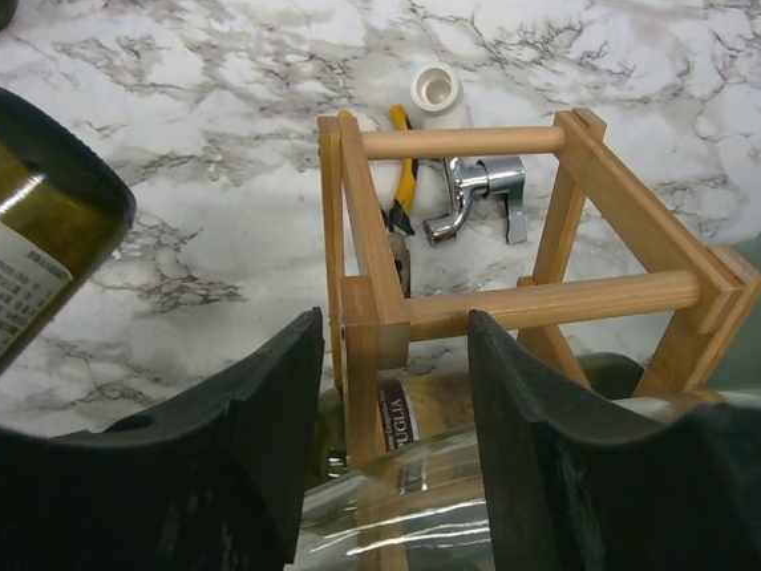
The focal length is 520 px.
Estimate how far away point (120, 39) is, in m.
0.367
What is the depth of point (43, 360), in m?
0.337
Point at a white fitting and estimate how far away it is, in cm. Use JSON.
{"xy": [434, 85], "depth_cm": 36.2}
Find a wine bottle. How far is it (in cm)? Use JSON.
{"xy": [60, 211], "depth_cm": 17.3}
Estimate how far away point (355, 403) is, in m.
0.160
